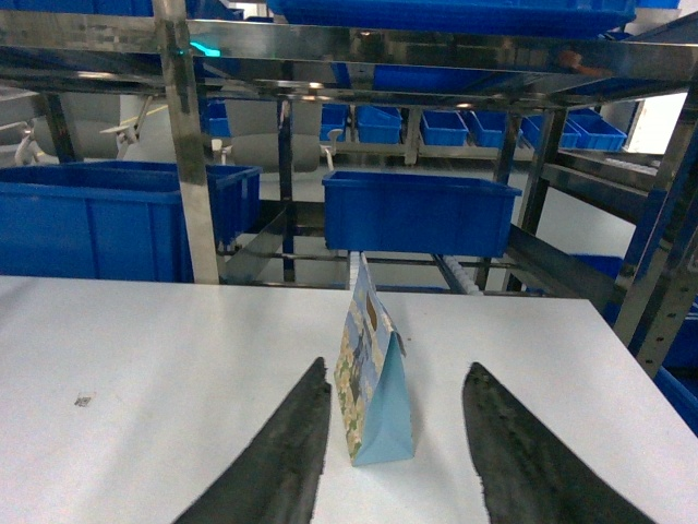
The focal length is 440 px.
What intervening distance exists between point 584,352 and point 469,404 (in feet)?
1.780

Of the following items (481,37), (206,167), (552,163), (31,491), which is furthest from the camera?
(552,163)

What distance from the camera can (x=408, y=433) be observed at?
380 mm

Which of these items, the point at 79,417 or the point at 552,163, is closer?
the point at 79,417

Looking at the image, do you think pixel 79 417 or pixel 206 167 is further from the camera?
pixel 206 167

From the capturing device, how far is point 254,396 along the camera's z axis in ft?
1.515

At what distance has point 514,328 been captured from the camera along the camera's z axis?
0.592 metres

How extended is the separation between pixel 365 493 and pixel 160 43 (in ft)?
1.726

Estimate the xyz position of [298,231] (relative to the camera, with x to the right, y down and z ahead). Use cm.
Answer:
(-17.6, -12.1, 139.2)

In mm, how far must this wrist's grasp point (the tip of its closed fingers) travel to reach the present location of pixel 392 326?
227

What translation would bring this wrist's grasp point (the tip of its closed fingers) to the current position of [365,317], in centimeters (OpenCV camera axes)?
(0.2, 2.0, 29.7)

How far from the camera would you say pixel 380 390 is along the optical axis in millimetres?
349

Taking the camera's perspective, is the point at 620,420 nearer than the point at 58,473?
No

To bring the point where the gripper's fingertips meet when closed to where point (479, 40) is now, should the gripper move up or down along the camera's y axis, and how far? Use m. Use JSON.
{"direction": "up", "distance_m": 0.280}

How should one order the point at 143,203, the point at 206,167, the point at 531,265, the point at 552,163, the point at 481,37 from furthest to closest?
1. the point at 552,163
2. the point at 531,265
3. the point at 143,203
4. the point at 206,167
5. the point at 481,37

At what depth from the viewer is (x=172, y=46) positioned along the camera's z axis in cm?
50.3

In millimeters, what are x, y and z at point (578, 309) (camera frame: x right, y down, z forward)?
(332, 59, 639)

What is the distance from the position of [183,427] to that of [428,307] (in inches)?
13.77

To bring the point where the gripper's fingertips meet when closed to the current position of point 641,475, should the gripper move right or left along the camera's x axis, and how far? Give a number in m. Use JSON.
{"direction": "right", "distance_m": 0.259}

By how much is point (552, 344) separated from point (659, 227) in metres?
0.238

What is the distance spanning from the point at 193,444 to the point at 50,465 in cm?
12.0

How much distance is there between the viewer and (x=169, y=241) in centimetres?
70.3

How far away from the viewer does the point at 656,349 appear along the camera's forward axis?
29.35 inches

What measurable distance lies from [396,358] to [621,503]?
272 mm

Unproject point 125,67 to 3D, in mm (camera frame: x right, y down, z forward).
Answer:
(-372, -332, 712)

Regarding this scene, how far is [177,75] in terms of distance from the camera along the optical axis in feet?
1.701

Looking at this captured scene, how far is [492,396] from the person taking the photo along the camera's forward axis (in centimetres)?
8.4
